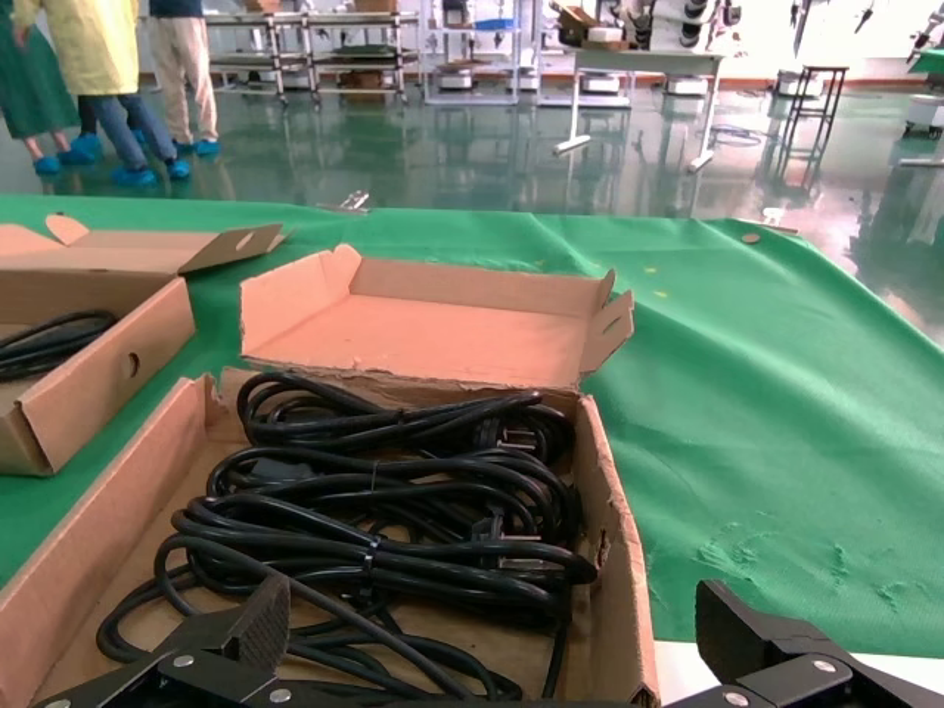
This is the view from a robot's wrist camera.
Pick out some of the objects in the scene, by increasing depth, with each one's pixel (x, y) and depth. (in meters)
black power cable: [366, 508]; 0.306 m
brown cardboard box: [44, 421]; 0.330 m
black power cable: [40, 348]; 0.429 m
brown cardboard box: [393, 334]; 0.458 m
brown cardboard box: [575, 22]; 2.926 m
black stool: [826, 114]; 3.951 m
metal shelf rack: [539, 31]; 4.147 m
metal shelf rack: [435, 36]; 4.709 m
metal shelf rack: [267, 30]; 4.726 m
brown cardboard box: [363, 78]; 4.832 m

